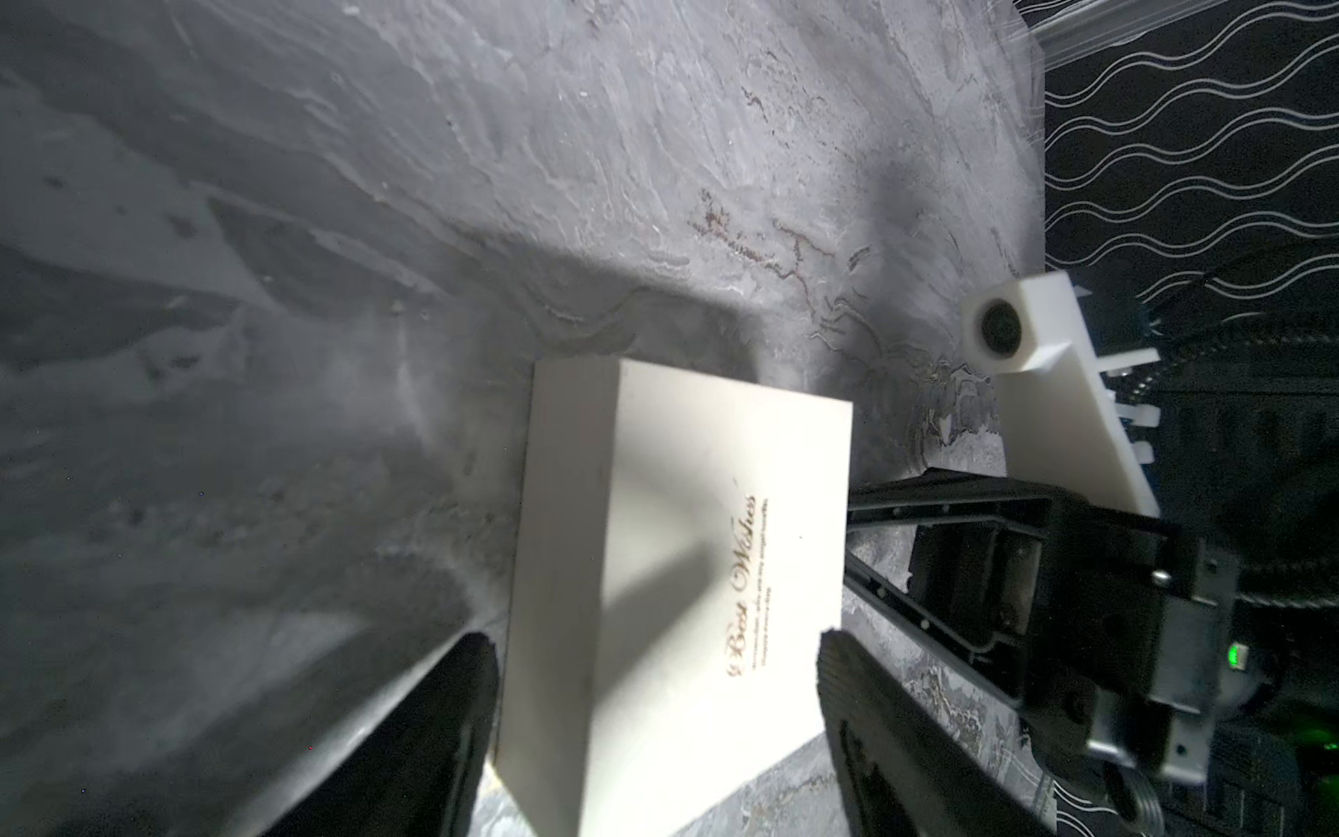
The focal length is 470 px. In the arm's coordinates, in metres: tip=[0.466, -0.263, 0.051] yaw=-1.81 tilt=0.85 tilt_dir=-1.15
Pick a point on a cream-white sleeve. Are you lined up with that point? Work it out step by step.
Cream-white sleeve: pixel (687, 544)
Going straight down, the gripper lands at: (654, 657)
Gap right in the image ≈ 0.010 m
Gap up in the image ≈ 0.020 m
Image right, in the arm's axes = (cos(yaw), sin(yaw)) = (cos(-1.81), sin(-1.81)) = (-0.237, -0.972)
Image up, in the arm's axes = (-sin(yaw), cos(yaw)) = (0.972, -0.237)
Move = gap right × image right + gap up × image up = 0.010 × (-0.237, -0.972) + 0.020 × (0.972, -0.237) = (0.017, -0.014) m
Goal = tip + move = (0.466, -0.263) + (0.017, -0.014) = (0.483, -0.277) m
Length of the move = √(0.017² + (-0.014)²) = 0.022 m
Lined up (within 0.02 m)? 0.022 ≥ 0.02, so no
